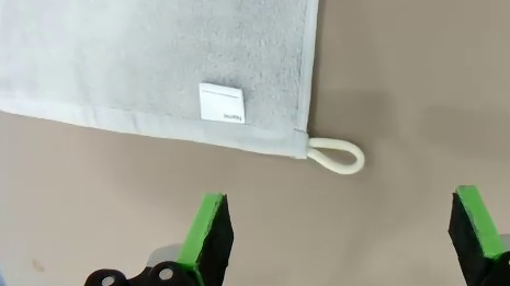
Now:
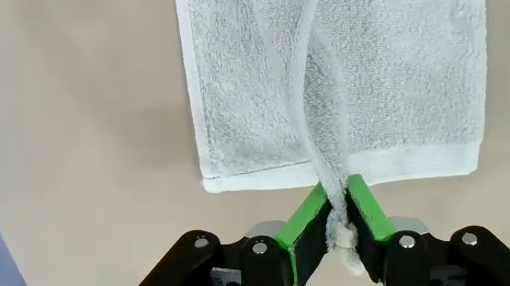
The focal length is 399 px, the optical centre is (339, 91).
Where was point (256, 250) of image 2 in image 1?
on the gripper
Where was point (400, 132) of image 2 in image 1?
[164, 77]
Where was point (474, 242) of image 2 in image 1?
on the gripper
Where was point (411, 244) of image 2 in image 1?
on the gripper
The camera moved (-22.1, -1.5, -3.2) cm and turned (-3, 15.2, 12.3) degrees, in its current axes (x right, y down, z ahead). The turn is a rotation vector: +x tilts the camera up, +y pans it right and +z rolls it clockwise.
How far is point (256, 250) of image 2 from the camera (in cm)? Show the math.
Match in image 1: it moves with the camera, so can't triangulate
Estimated depth ≈ 10.3 cm
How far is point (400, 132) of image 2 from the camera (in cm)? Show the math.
Match in image 1: (164, 77)
Lens distortion: too large to triangulate
Estimated depth ≈ 24.6 cm
